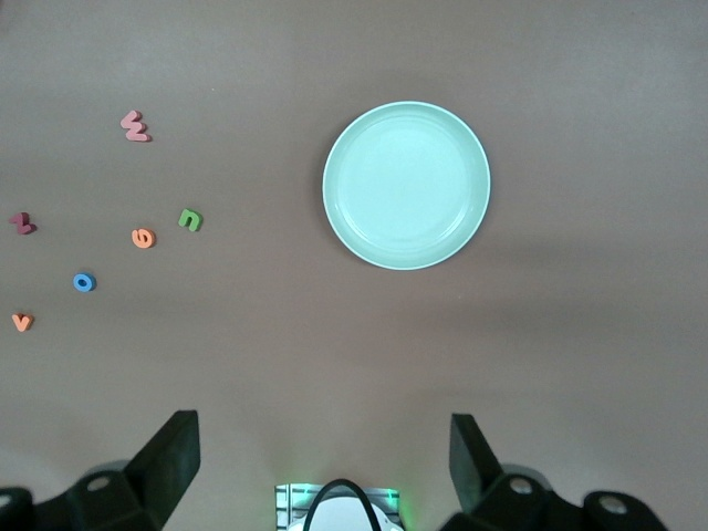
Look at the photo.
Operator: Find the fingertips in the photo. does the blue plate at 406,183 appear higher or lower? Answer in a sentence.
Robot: The blue plate at 406,183 is higher in the photo.
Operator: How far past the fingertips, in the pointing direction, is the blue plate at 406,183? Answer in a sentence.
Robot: The blue plate at 406,183 lies ahead of the gripper tips, along the gripper axis, by 37.9 centimeters.
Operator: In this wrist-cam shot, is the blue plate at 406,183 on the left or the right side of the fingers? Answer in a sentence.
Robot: To bring the tool in line with the blue plate at 406,183, nudge it right.
